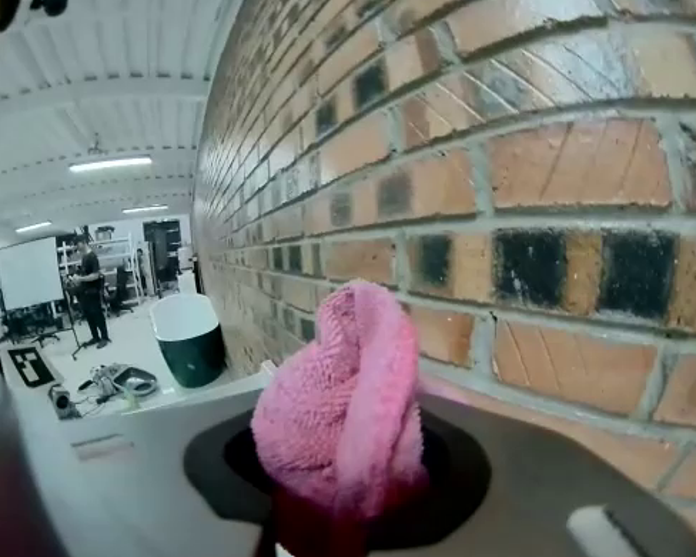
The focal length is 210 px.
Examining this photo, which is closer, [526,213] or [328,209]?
[526,213]

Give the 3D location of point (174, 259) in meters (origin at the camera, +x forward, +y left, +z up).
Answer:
(3.557, 3.413, 0.385)

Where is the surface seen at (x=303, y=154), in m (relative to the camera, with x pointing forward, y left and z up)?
(0.284, 0.064, 0.179)

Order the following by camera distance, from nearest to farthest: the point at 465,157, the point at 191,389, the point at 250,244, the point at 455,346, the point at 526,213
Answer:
the point at 526,213 < the point at 465,157 < the point at 455,346 < the point at 250,244 < the point at 191,389

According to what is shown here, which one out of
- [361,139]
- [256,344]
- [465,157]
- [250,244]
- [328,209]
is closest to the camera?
[465,157]

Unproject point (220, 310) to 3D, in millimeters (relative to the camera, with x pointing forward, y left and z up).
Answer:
(1527, 996, -252)

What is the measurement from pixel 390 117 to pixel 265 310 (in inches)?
19.47

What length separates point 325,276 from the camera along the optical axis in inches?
11.27

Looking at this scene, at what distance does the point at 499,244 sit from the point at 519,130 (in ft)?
0.242

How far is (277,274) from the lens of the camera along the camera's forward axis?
42.5cm

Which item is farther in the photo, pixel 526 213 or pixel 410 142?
pixel 410 142

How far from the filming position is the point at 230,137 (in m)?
0.646

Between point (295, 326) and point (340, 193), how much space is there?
26.0cm

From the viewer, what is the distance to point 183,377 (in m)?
1.498

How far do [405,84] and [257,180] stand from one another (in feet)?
1.321

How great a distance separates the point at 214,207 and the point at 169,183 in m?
3.779

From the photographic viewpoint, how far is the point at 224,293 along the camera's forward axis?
1130 millimetres

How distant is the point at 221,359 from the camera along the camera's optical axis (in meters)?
1.840

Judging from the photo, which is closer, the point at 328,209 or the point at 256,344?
the point at 328,209

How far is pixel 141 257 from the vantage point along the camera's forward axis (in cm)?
326.5

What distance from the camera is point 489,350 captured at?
0.450ft

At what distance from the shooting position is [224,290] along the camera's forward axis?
1115 millimetres

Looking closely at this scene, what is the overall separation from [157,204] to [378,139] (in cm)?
496.9
